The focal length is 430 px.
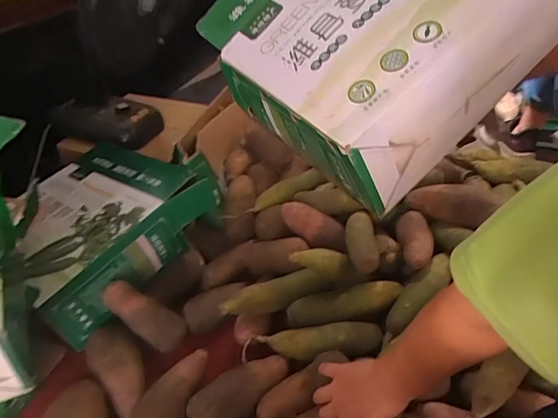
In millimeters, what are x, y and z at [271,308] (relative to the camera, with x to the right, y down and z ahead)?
(-13, 178, 779)

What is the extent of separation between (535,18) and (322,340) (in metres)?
0.54

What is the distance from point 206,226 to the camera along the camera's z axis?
2.929 ft

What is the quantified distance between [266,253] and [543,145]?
100.8cm

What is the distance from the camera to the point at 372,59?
16.99 inches

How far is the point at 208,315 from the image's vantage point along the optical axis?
0.81m

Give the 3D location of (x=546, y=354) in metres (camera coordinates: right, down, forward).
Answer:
(0.187, 0.102, 0.303)

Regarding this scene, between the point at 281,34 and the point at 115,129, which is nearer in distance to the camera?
the point at 281,34

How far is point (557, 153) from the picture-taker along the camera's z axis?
135.9 cm

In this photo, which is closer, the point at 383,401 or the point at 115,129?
the point at 383,401

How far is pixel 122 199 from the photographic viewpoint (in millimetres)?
860

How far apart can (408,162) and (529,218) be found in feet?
0.64

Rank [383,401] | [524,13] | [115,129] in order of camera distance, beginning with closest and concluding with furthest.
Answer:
[524,13] < [383,401] < [115,129]

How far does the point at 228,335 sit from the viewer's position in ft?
2.77

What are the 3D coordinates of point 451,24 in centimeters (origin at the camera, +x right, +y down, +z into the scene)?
(16.7, -18.0, 42.2)

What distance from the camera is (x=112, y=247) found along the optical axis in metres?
0.76

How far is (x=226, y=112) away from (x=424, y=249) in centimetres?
55.8

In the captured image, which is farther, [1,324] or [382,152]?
[1,324]

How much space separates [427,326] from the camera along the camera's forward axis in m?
0.41

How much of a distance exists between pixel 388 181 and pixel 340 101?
105 millimetres

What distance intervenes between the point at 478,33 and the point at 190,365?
2.078 ft

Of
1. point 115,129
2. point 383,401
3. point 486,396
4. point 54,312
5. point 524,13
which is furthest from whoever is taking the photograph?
point 115,129

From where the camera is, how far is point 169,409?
2.123 feet
